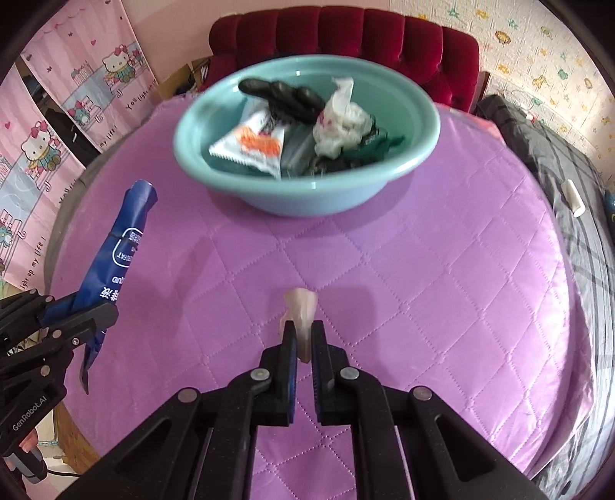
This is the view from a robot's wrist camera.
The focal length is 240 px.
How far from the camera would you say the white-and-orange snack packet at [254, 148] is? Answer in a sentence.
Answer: From the viewpoint of this photo, the white-and-orange snack packet at [254, 148] is 21 centimetres away.
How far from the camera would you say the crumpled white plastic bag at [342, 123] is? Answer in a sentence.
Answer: From the viewpoint of this photo, the crumpled white plastic bag at [342, 123] is 20 centimetres away.
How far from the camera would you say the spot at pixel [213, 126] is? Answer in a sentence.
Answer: From the viewpoint of this photo, the spot at pixel [213, 126] is 24 centimetres away.
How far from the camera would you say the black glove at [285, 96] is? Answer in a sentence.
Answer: From the viewpoint of this photo, the black glove at [285, 96] is 19 centimetres away.
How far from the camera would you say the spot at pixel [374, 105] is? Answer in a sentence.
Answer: From the viewpoint of this photo, the spot at pixel [374, 105] is 24 centimetres away.
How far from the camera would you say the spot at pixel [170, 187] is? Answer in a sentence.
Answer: From the viewpoint of this photo, the spot at pixel [170, 187] is 29 centimetres away.
